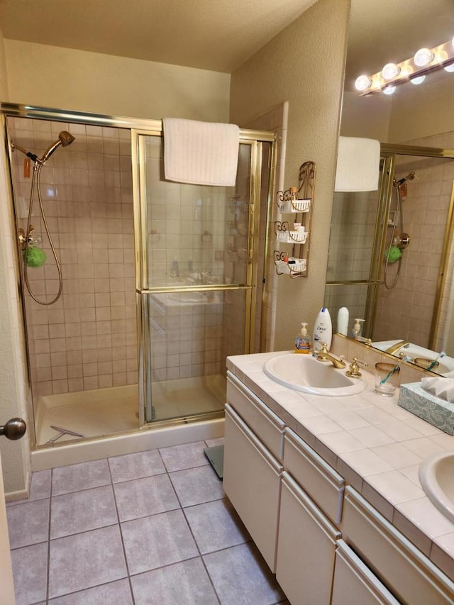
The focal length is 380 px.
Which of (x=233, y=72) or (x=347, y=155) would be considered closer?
(x=347, y=155)

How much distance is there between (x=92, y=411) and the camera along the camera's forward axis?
3006 millimetres

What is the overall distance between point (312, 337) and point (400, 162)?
3.34 ft

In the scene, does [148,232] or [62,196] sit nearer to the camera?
[148,232]

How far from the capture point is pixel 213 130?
2176 millimetres

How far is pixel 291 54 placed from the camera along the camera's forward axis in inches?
86.0

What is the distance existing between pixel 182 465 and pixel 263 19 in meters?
2.66

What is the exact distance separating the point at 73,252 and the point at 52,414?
127 cm

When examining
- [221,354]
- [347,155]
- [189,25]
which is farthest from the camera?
[221,354]

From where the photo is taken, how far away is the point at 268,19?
6.97 ft

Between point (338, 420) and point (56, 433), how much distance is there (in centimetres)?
216

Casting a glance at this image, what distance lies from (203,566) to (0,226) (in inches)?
70.6

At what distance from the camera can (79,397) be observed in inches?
124

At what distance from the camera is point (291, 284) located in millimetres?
2334

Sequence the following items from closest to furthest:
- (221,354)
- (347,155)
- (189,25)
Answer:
1. (347,155)
2. (189,25)
3. (221,354)

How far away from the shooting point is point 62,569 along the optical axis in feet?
5.41

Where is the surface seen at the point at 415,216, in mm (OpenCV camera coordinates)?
(746, -340, 1502)

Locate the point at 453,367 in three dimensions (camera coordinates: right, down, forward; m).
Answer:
(0.84, 0.24, 1.40)

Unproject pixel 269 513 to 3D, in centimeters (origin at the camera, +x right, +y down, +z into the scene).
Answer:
(17, 84, 150)

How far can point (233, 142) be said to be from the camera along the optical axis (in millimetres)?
2236

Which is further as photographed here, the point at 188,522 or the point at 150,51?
the point at 150,51

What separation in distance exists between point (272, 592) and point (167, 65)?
10.7ft

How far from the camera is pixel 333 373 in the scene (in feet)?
5.68
